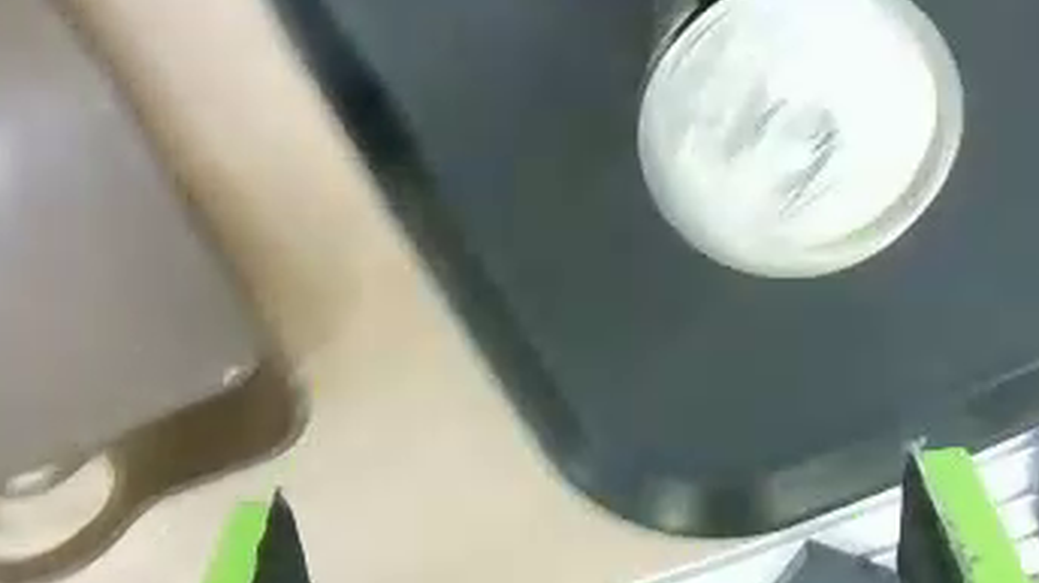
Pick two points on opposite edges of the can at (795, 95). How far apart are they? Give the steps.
True size ≈ 5.5 cm
Opposite edges: (647, 74), (961, 120)
Apparent size = √((961 - 647)² + (120 - 74)²) = 317 px
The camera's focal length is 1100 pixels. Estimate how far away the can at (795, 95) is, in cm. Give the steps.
Distance = focal length · true size / apparent size = 1100 · 5.5 / 317 = 19.1 cm
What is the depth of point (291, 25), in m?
0.301
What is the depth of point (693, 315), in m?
0.321
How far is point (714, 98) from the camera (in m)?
0.181
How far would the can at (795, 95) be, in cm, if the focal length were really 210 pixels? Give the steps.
Distance = focal length · true size / apparent size = 210 · 5.5 / 317 = 3.6 cm
